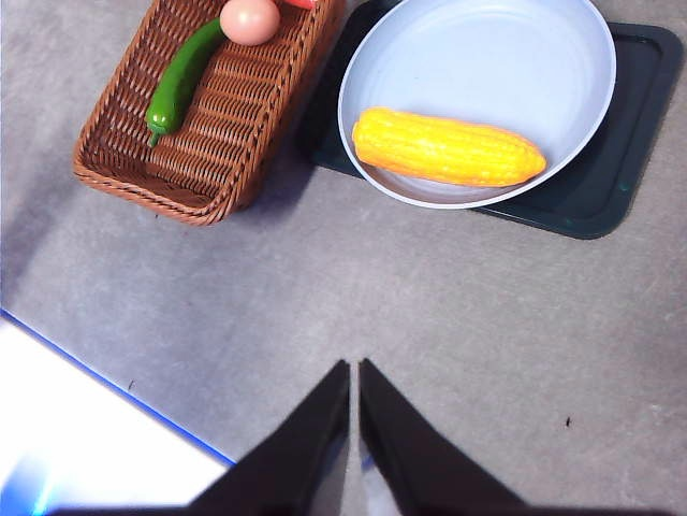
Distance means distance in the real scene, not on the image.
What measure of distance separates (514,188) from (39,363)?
0.461 metres

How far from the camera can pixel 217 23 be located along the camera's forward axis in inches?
19.00

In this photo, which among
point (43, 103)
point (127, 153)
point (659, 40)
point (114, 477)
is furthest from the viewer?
point (43, 103)

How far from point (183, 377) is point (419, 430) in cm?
36.7

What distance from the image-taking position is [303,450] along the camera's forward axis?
7.8cm

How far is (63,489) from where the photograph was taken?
41.6cm

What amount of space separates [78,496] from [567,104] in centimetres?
49.8

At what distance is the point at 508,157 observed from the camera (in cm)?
31.8

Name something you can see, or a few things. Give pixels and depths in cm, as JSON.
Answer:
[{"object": "black tray", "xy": [617, 183], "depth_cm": 32.4}, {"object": "brown wicker basket", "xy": [231, 119], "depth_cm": 45.6}, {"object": "green pepper", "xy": [180, 75], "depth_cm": 46.9}, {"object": "light-blue plate", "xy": [505, 65], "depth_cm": 37.9}, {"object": "pinkish-tan egg", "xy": [254, 19], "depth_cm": 44.2}, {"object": "yellow-orange corn", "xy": [448, 146], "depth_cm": 33.0}]

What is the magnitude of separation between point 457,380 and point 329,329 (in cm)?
10.4

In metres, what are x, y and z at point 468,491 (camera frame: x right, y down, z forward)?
(0.016, 0.033, 0.067)

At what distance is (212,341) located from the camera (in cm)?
40.9

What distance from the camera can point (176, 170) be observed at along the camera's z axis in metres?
0.463

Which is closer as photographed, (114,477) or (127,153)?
(114,477)

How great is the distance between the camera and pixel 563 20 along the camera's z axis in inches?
14.09

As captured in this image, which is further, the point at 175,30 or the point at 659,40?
the point at 175,30

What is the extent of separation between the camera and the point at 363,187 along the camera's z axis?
0.401 m

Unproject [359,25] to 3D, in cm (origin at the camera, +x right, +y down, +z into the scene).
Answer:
(0.6, -21.3, 44.8)
